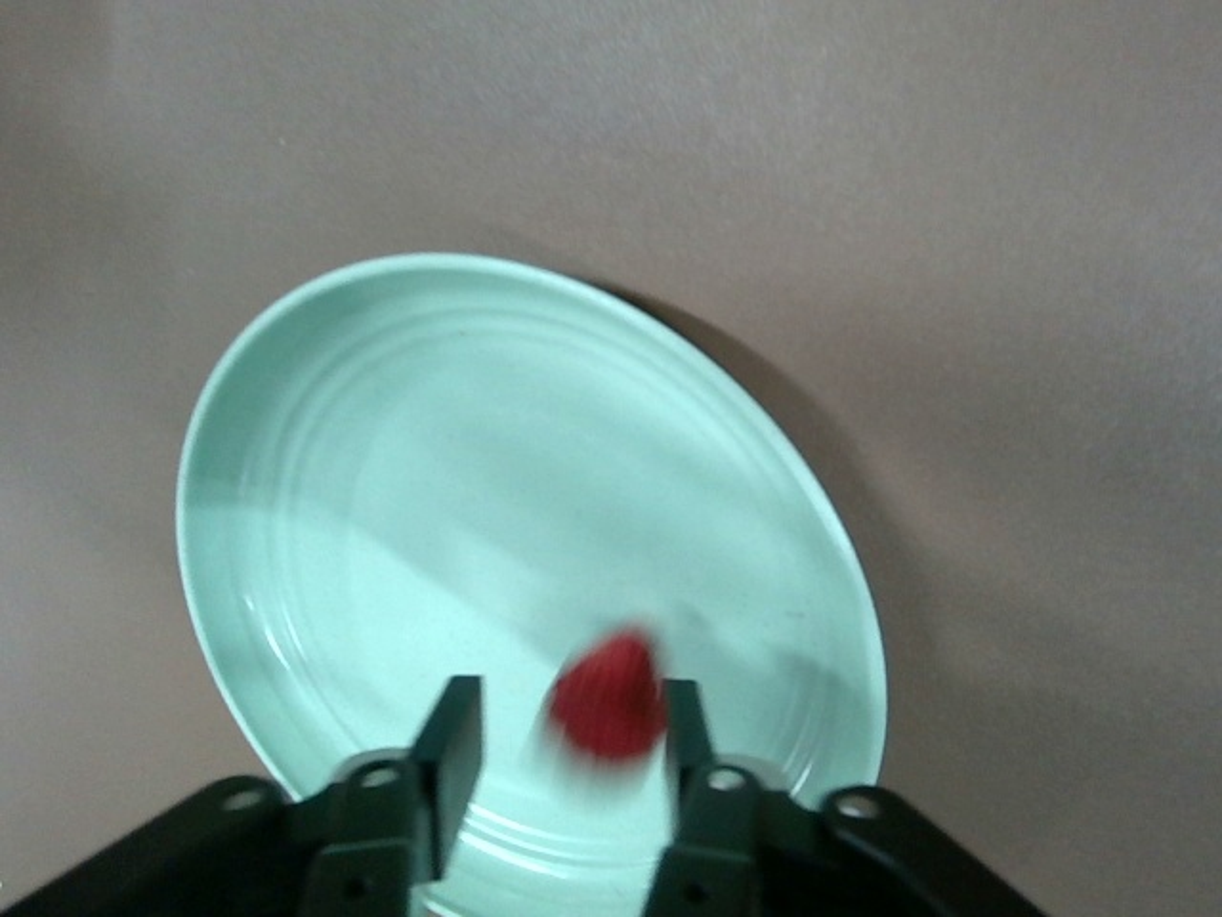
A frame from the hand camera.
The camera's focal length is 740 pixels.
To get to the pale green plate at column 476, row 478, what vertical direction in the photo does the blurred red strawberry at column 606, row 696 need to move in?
up
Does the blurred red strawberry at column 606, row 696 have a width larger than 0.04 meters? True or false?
false
